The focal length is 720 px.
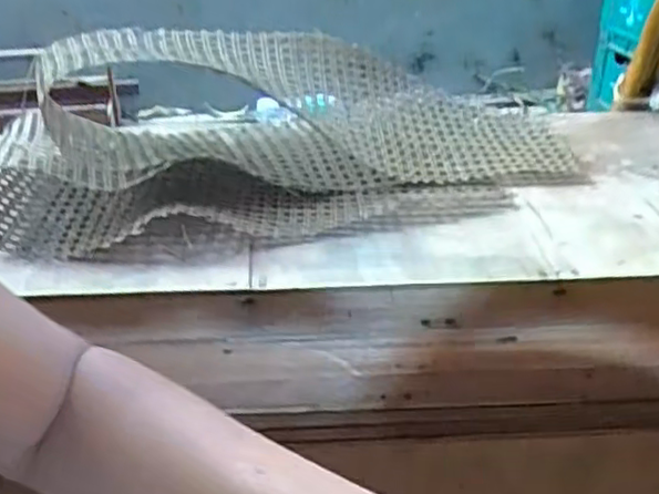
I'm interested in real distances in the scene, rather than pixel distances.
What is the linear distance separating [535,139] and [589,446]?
1.224 ft

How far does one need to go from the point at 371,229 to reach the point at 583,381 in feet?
0.899

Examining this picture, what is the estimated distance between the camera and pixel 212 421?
33.0cm

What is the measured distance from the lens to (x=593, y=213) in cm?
76.7

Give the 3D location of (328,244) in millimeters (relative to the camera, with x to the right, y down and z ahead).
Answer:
(-1, -3, 719)

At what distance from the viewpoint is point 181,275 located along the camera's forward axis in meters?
0.666

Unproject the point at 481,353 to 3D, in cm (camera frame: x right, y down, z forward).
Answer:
(15.2, 10.7, 73.2)

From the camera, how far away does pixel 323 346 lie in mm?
700

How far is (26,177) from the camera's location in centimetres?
76.1

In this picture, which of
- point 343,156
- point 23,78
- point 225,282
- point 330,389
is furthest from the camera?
point 23,78

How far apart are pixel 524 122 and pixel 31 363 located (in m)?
0.752

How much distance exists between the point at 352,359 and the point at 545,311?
0.625 ft

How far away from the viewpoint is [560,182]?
0.829m

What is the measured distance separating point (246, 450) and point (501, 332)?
449mm

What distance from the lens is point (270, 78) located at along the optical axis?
0.918 metres

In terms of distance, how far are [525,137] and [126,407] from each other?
0.701 metres

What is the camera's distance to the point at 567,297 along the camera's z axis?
69.2cm

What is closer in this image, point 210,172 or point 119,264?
point 119,264

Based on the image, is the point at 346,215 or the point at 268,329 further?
the point at 346,215

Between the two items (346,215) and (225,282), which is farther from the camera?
(346,215)

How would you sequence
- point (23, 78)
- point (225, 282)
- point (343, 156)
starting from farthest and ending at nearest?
1. point (23, 78)
2. point (343, 156)
3. point (225, 282)

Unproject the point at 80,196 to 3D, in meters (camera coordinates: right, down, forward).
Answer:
(-0.267, -0.054, 0.758)

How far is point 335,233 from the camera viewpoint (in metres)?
0.740
